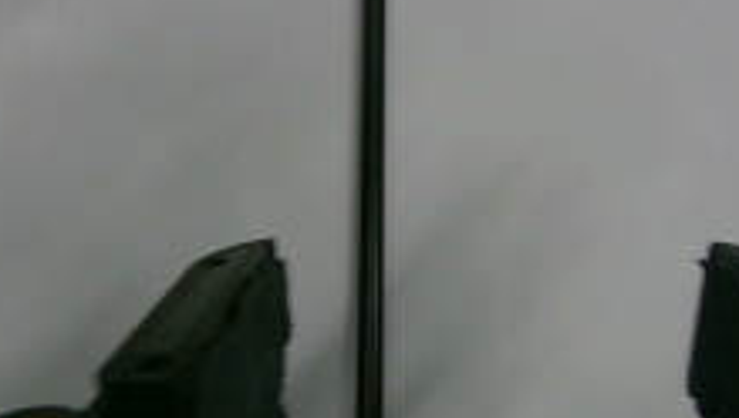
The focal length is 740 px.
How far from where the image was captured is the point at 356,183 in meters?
0.173

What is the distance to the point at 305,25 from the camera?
18.3cm

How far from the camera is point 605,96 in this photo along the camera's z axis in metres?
0.186

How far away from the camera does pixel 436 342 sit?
165 millimetres

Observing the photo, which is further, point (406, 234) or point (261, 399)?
point (406, 234)

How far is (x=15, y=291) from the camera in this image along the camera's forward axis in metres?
0.159

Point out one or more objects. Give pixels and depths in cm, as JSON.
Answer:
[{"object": "brush", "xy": [369, 203], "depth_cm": 17.0}]

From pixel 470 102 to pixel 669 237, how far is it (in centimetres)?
6.0

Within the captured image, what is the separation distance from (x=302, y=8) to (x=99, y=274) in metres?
0.079

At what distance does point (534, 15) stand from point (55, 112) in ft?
0.386

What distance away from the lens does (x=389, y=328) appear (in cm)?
16.5

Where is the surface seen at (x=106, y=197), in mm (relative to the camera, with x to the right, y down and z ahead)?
(-58, -2, 166)

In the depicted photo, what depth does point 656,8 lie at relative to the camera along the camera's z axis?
195mm

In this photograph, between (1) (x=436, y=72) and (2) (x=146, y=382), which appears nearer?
(2) (x=146, y=382)

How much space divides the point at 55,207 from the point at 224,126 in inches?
1.60

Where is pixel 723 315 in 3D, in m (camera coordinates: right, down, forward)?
(0.046, 0.014, 0.091)

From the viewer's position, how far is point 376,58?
18.0 cm

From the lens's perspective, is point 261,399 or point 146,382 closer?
point 146,382
